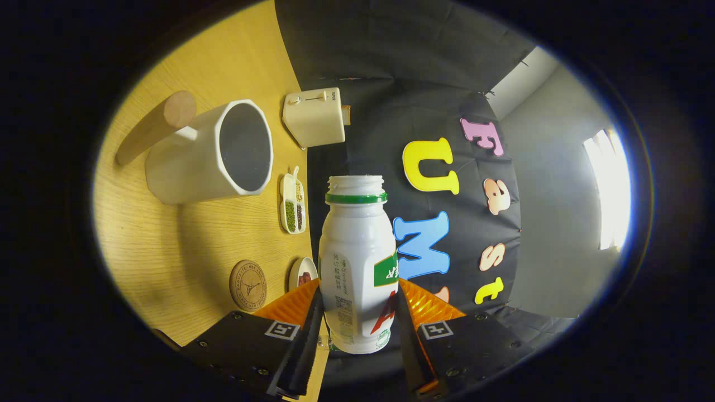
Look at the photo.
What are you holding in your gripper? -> I'm holding a white bottle with a green ring around its neck.
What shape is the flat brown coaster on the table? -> Round, like a disc.
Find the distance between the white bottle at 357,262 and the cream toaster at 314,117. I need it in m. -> about 0.480 meters
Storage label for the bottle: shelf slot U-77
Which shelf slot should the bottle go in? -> The bottle should go in shelf slot U-77.
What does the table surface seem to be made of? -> The table surface looks like light-coloured wood.
